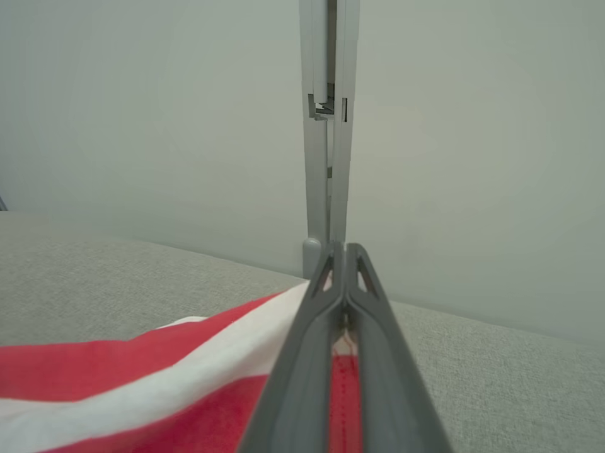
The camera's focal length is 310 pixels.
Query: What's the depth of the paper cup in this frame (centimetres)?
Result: No paper cup in this image.
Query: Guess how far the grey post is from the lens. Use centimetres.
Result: 50 cm.
